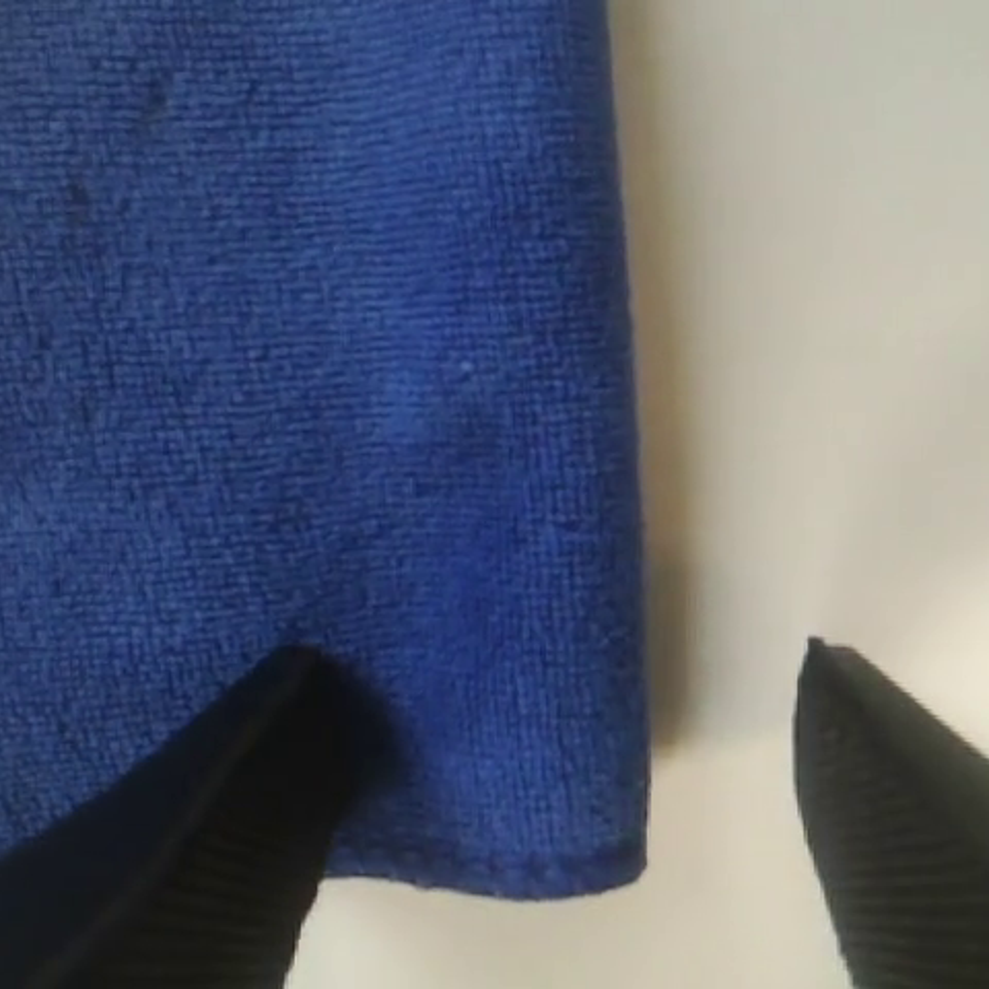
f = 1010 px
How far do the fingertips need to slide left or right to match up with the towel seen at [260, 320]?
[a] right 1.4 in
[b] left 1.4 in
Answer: b
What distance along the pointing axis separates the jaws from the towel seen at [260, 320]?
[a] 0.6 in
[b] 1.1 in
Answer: a
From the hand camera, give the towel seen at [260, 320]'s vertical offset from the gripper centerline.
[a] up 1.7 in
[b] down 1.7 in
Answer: a
